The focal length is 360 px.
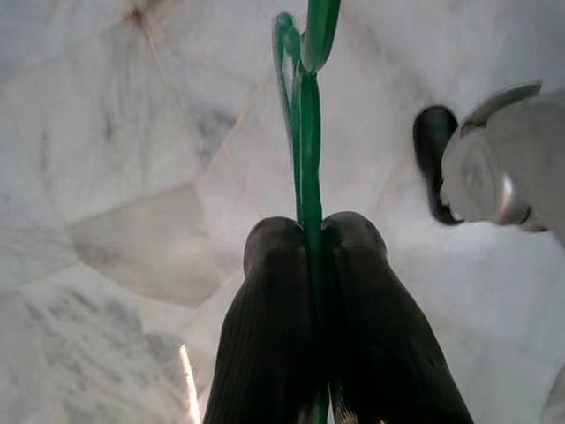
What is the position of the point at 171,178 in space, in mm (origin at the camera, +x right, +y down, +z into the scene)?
(-212, -54, 674)

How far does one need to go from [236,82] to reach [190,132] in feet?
0.399

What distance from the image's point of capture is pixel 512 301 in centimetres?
60.1

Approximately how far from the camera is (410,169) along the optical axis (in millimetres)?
587

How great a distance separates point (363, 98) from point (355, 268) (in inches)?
21.84

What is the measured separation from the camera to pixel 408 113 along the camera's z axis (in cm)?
57.1

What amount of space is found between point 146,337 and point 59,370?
0.272 meters

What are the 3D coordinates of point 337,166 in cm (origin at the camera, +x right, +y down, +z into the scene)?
(8.7, -6.9, 60.5)

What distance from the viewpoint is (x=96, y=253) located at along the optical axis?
75.5cm

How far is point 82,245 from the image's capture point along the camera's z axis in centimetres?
76.0

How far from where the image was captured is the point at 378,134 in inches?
23.03

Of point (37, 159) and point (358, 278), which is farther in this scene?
point (37, 159)

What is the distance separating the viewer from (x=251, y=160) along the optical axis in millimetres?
633

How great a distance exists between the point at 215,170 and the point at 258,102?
144mm

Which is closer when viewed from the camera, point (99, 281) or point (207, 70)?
point (207, 70)

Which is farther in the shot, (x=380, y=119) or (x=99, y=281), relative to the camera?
(x=99, y=281)

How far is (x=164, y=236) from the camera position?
0.704m
